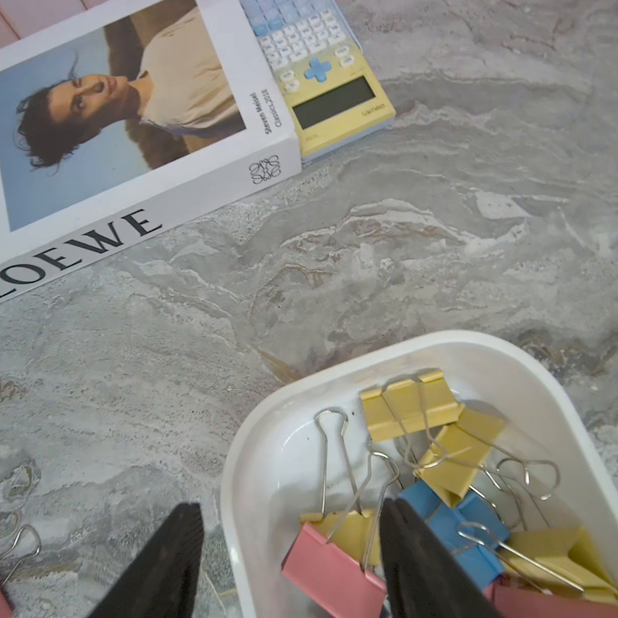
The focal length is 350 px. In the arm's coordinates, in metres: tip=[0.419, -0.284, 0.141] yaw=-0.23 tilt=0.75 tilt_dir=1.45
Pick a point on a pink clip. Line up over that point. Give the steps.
Pink clip: at (322, 569)
Spot straight below the gripper: (311, 461)
Gap right in the image ≈ 0.005 m
Gap up in the image ≈ -0.047 m
Image right, in the arm's axes = (cos(yaw), sin(yaw)) = (cos(-0.23), sin(-0.23)) = (0.974, -0.228)
Image up, in the arm's axes = (-sin(yaw), cos(yaw)) = (0.228, 0.974)
Move = gap right × image right + gap up × image up = 0.005 × (0.974, -0.228) + (-0.047) × (0.228, 0.974) = (-0.006, -0.047) m
New position = tip + move = (0.419, -0.284) + (-0.006, -0.047) = (0.413, -0.331) m
Length of the move = √((-0.006)² + (-0.047)²) = 0.047 m
Lined up to begin with (within 0.02 m)? 0.047 ≥ 0.02, so no
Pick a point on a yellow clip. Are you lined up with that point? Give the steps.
Yellow clip: at (411, 393)
Spot straight below the gripper: (311, 461)
Gap right in the image ≈ 0.059 m
Gap up in the image ≈ 0.035 m
Image right, in the arm's axes = (cos(yaw), sin(yaw)) = (cos(-0.23), sin(-0.23)) = (0.974, -0.228)
Image up, in the arm's axes = (-sin(yaw), cos(yaw)) = (0.228, 0.974)
Move = gap right × image right + gap up × image up = 0.059 × (0.974, -0.228) + 0.035 × (0.228, 0.974) = (0.065, 0.021) m
New position = tip + move = (0.419, -0.284) + (0.065, 0.021) = (0.484, -0.263) m
Length of the move = √(0.065² + 0.021²) = 0.068 m
Lined up (within 0.02 m)? 0.068 ≥ 0.02, so no
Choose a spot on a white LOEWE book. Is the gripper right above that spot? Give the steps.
White LOEWE book: at (102, 132)
Spot straight below the gripper: (311, 461)
Gap right in the image ≈ -0.139 m
Gap up in the image ≈ 0.204 m
Image right, in the arm's axes = (cos(yaw), sin(yaw)) = (cos(-0.23), sin(-0.23)) = (0.974, -0.228)
Image up, in the arm's axes = (-sin(yaw), cos(yaw)) = (0.228, 0.974)
Move = gap right × image right + gap up × image up = -0.139 × (0.974, -0.228) + 0.204 × (0.228, 0.974) = (-0.089, 0.230) m
New position = tip + move = (0.419, -0.284) + (-0.089, 0.230) = (0.330, -0.054) m
Length of the move = √((-0.089)² + 0.230²) = 0.247 m
Lined up (within 0.02 m)? 0.247 ≥ 0.02, so no
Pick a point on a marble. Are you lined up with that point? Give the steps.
Marble: at (565, 204)
Spot straight below the gripper: (311, 461)
Gap right in the image ≈ 0.176 m
Gap up in the image ≈ 0.153 m
Image right, in the arm's axes = (cos(yaw), sin(yaw)) = (cos(-0.23), sin(-0.23)) = (0.974, -0.228)
Image up, in the arm's axes = (-sin(yaw), cos(yaw)) = (0.228, 0.974)
Move = gap right × image right + gap up × image up = 0.176 × (0.974, -0.228) + 0.153 × (0.228, 0.974) = (0.206, 0.109) m
New position = tip + move = (0.419, -0.284) + (0.206, 0.109) = (0.625, -0.175) m
Length of the move = √(0.206² + 0.109²) = 0.233 m
Lined up (within 0.02 m)? 0.233 ≥ 0.02, so no
